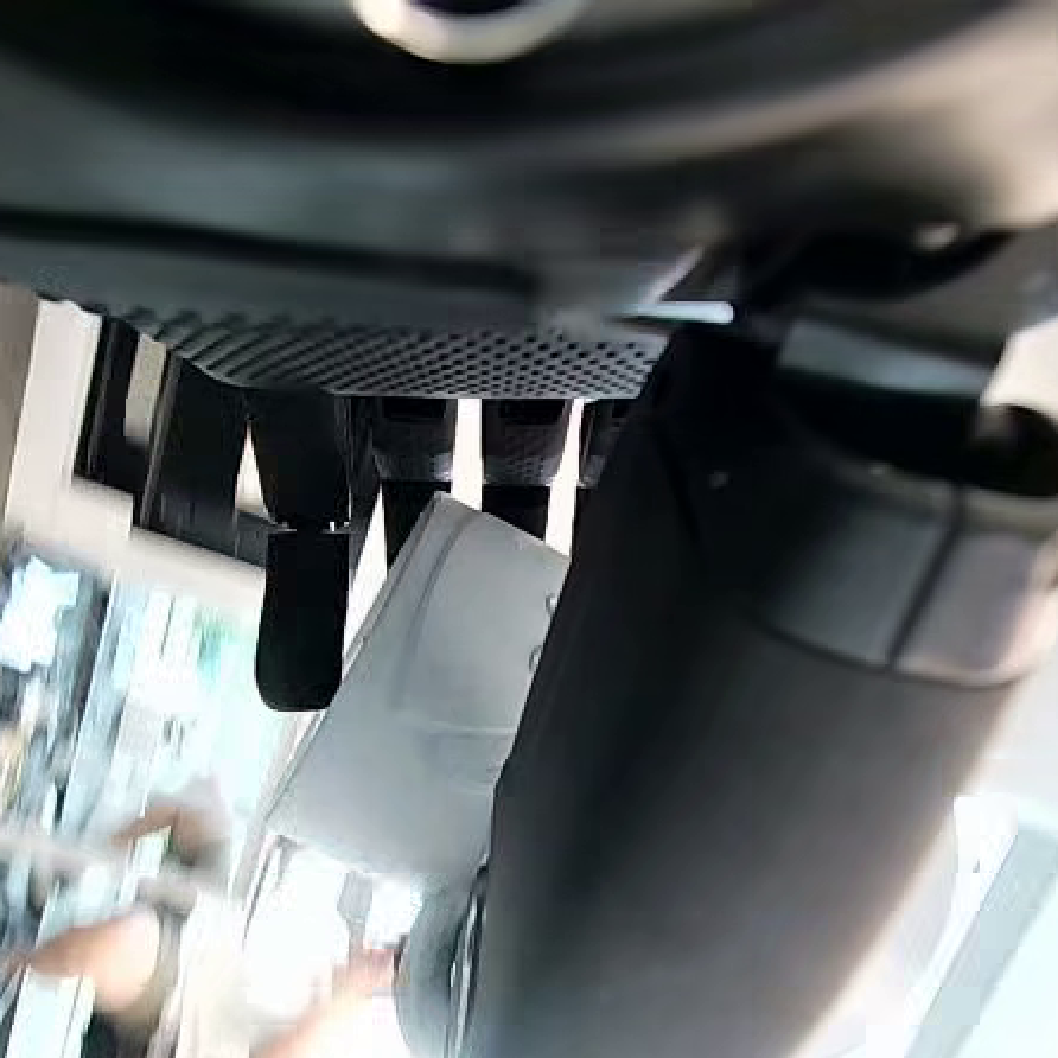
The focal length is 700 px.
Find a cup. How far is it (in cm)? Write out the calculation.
Location: (423, 715)
Edges: (358, 864), (509, 526)
Size in pixels = √((509 − 358)² + (864 − 526)²) = 370 px
Actual size ≈ 5.9 cm
Depth = focal length × actual size ÷ size in pixels = 700 × 5.9 ÷ 370 = 11.2 cm
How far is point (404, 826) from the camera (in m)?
0.109
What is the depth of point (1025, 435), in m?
0.048
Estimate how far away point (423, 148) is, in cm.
4.0
